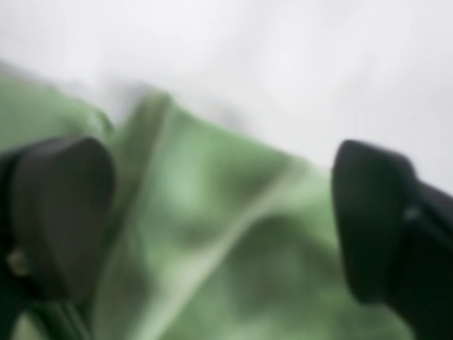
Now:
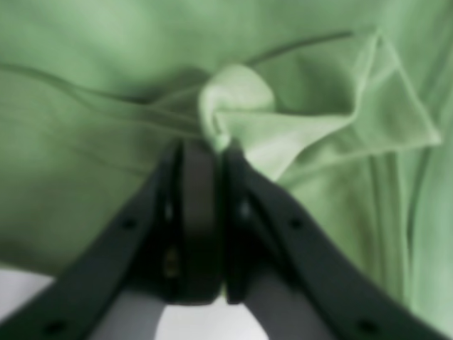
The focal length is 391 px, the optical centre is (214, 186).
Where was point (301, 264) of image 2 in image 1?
on the gripper
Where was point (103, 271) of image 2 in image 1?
on the gripper
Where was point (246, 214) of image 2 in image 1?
on the gripper
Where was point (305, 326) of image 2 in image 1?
on the gripper
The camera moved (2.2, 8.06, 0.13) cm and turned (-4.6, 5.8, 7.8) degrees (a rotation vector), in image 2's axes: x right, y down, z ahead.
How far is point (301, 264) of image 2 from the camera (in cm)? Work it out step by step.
In image 1: it moves with the camera, so can't triangulate
Estimated depth ≈ 7.2 cm
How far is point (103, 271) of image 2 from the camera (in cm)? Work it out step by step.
In image 1: it moves with the camera, so can't triangulate
Estimated depth ≈ 7.1 cm
